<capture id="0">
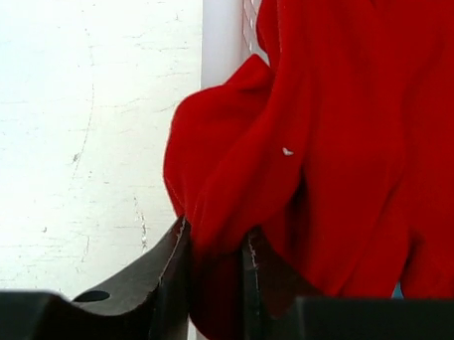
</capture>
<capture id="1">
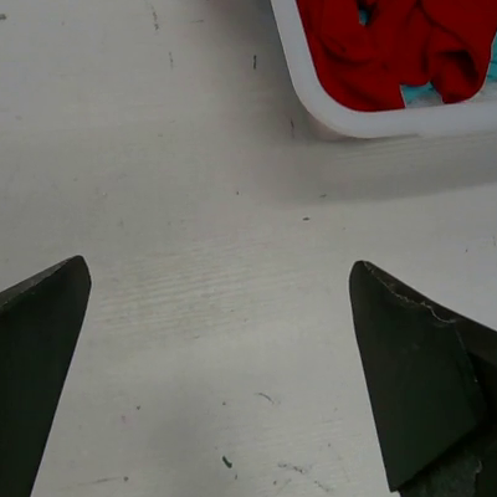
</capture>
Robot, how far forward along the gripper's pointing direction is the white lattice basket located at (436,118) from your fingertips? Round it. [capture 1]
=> 5 inches
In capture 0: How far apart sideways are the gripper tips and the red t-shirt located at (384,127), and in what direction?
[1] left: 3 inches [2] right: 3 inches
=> 2
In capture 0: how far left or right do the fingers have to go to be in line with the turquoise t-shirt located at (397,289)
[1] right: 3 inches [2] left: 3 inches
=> 1
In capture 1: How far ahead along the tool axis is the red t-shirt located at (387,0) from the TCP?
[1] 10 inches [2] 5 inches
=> 1
